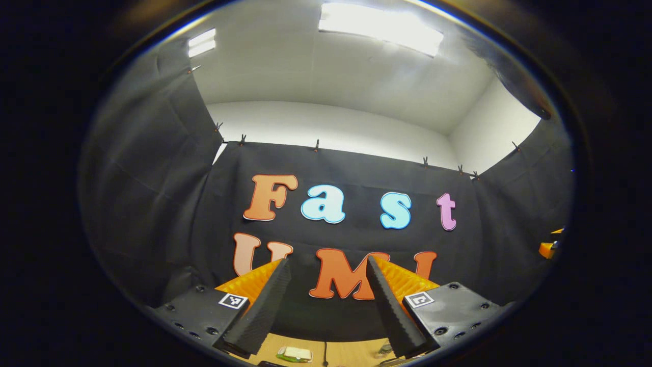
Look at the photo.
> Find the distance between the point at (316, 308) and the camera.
0.54 metres
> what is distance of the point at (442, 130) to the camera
1.92 metres
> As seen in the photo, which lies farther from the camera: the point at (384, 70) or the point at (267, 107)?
the point at (267, 107)
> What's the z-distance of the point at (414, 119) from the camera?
1.87 metres
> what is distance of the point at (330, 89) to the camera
1.59 metres
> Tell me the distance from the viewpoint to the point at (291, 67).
1.29 metres
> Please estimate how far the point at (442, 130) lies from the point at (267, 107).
2.52 metres
